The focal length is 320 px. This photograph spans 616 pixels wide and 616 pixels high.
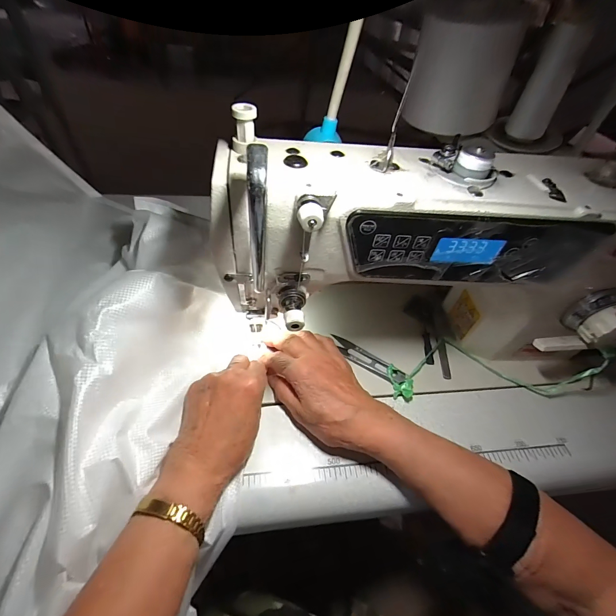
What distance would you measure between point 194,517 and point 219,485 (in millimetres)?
29

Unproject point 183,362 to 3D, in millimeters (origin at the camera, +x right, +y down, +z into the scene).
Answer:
(-125, 55, 322)

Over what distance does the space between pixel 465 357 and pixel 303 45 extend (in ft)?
5.975

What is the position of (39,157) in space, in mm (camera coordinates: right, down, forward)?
(-383, -215, 460)

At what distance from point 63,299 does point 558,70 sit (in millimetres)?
736

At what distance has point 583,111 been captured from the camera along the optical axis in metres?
0.505

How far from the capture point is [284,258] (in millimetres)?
256

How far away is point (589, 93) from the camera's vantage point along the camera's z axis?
0.500m

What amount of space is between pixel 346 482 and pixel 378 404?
78mm

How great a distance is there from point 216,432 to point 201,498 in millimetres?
48

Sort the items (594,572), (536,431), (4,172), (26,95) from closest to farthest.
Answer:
(594,572), (536,431), (4,172), (26,95)

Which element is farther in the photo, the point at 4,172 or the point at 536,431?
the point at 4,172

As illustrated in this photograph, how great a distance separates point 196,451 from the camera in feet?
0.859

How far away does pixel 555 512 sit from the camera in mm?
263

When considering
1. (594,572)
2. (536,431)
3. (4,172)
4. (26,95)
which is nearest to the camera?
(594,572)

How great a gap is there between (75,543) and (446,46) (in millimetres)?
696

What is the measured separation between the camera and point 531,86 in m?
0.505

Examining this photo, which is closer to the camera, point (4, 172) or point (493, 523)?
point (493, 523)

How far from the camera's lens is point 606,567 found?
9.38 inches

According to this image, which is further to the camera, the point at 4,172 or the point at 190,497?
the point at 4,172

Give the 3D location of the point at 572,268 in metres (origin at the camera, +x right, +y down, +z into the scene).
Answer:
(0.229, -0.035, 0.280)

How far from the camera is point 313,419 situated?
30.0 centimetres

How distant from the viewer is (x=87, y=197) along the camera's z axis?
489mm
